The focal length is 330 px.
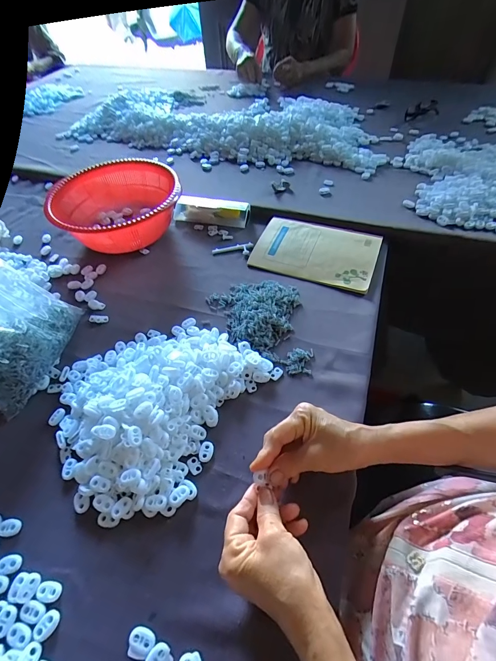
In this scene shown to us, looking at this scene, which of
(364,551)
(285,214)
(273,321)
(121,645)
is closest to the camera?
(121,645)

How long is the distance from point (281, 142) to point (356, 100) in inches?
17.45

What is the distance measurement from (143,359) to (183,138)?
717 mm

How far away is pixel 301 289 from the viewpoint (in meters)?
0.53

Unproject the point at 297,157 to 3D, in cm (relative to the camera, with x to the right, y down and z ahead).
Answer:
(12.1, -42.6, 80.1)

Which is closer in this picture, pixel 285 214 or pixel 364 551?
pixel 364 551

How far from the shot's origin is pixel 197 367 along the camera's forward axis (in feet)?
1.39

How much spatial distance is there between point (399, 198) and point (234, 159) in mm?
398

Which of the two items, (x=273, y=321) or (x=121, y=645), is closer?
(x=121, y=645)

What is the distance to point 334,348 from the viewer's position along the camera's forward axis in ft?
1.50

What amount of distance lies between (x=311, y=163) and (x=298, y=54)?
1067mm

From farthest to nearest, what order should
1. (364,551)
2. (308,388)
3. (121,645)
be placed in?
1. (308,388)
2. (364,551)
3. (121,645)

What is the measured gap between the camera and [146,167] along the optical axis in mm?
669

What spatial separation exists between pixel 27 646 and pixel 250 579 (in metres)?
0.21

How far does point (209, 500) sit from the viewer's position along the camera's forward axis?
346 millimetres

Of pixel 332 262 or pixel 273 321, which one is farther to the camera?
pixel 332 262

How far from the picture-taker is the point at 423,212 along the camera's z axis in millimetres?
622

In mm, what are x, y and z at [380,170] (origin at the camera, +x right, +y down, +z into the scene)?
(300, -363, 737)

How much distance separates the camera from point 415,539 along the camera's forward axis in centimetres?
27.5

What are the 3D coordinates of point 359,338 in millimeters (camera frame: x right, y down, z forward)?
(160, 12, 467)

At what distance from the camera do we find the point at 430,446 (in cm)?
31.4

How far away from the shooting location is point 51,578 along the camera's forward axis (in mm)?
312

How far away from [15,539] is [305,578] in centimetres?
29.6
